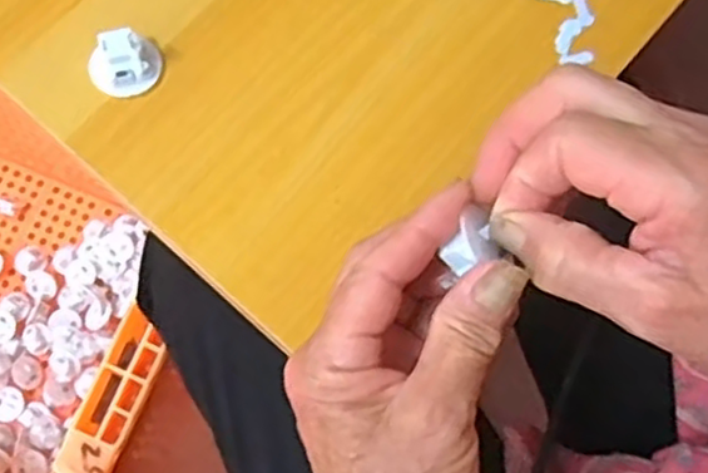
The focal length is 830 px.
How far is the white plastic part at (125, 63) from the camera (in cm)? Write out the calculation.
Edges: (87, 63), (164, 63)
True span ≈ 3.5 cm
Span in pixels = 164 − 87 = 77 px
Depth = focal length × true span ÷ span in pixels = 830 × 3.5 ÷ 77 = 37.7 cm
